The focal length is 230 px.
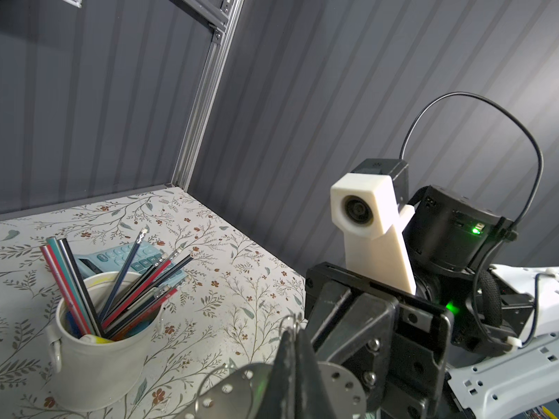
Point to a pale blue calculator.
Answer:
(122, 254)

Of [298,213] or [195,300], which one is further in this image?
[298,213]

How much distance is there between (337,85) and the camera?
57.4 centimetres

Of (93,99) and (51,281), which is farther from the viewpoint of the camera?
(93,99)

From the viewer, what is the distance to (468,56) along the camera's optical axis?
467mm

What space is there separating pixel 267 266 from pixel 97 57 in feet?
1.75

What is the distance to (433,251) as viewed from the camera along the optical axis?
0.19 m

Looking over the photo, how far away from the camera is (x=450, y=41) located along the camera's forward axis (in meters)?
0.47

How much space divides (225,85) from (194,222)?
0.38 m

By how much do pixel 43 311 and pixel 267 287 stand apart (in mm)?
373

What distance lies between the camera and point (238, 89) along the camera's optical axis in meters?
0.68

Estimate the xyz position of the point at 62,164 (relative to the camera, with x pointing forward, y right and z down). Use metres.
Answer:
(0.499, -0.432, -0.085)

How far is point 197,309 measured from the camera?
1.458 feet

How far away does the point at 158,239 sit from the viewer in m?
0.55

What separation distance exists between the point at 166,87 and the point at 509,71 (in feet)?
2.50

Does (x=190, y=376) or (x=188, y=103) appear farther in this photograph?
(x=188, y=103)

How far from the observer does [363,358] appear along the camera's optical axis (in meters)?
0.14

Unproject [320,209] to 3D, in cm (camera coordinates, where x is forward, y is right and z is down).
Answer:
(65.9, 12.0, 0.1)
